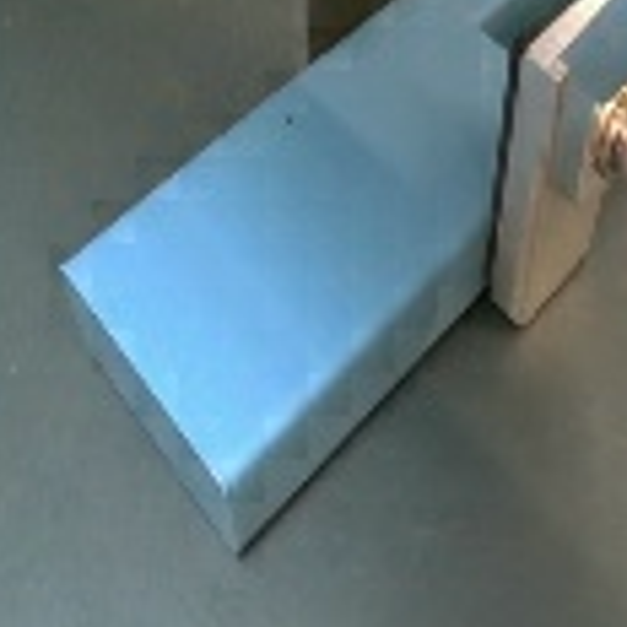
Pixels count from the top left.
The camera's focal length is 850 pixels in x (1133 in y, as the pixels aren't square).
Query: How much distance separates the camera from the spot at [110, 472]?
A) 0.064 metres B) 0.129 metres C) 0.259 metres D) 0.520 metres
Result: B
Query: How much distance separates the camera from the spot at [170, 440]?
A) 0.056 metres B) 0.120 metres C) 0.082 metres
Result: B
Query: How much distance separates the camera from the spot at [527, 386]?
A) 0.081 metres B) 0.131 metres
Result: B
